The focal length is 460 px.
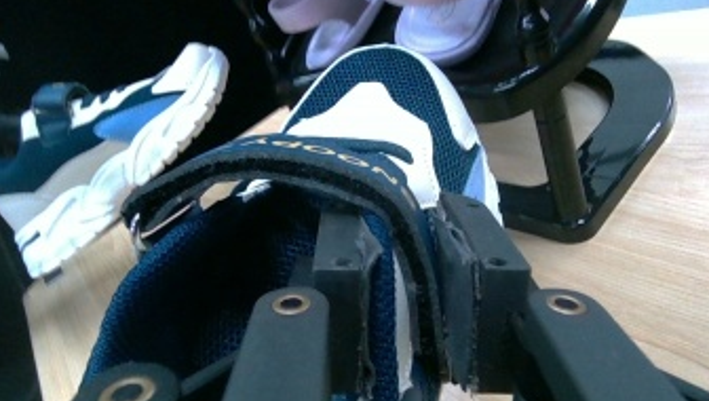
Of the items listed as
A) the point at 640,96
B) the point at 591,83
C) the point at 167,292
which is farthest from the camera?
the point at 591,83

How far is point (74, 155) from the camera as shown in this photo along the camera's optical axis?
33.2 centimetres

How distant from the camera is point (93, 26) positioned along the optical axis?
1.09m

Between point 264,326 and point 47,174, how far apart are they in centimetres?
34.1

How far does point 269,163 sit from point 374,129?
0.06m

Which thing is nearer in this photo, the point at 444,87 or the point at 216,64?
the point at 444,87

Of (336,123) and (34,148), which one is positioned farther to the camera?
(34,148)

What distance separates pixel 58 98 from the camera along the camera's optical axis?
1.061 feet

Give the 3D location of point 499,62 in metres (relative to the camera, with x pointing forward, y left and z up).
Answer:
(0.224, -0.071, 0.068)

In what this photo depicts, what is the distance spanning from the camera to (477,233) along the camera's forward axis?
87mm

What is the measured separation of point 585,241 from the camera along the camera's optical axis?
0.825ft

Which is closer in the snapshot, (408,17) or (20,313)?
(408,17)

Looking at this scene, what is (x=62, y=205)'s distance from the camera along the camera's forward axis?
1.106 feet

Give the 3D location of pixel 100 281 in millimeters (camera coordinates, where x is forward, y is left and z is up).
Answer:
(468, 259, -83)

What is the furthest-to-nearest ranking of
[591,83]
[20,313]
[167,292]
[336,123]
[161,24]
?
[161,24] > [20,313] > [591,83] > [336,123] > [167,292]

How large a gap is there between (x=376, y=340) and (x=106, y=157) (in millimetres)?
315

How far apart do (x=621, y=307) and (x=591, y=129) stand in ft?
0.54

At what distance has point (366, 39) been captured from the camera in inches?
12.89

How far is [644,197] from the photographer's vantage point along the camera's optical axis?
25.9cm

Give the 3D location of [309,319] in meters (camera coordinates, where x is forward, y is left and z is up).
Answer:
(0.066, 0.007, -0.017)

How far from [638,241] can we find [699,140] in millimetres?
95

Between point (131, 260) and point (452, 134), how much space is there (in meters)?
0.42

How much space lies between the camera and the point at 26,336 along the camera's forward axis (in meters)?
0.47
